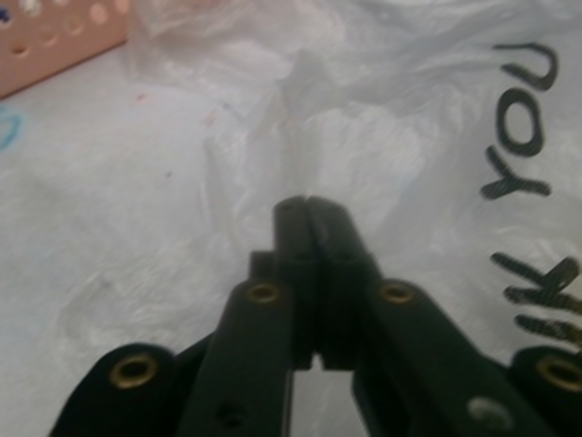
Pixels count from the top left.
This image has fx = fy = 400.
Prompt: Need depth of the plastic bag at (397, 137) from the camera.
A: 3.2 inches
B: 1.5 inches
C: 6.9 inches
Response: C

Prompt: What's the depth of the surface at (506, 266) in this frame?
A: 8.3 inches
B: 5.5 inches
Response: B

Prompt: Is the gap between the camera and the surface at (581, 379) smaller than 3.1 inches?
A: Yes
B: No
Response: A

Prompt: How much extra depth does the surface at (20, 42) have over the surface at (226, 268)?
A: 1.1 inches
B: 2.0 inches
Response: B

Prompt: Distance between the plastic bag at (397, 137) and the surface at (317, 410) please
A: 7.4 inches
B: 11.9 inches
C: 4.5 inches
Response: C

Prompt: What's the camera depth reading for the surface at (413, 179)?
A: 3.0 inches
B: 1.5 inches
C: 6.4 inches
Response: C

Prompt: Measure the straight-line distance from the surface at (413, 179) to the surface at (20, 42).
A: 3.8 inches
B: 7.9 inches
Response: B

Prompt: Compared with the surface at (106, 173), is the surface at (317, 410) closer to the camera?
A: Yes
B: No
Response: A

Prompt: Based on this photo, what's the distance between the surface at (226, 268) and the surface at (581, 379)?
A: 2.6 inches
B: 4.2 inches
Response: B

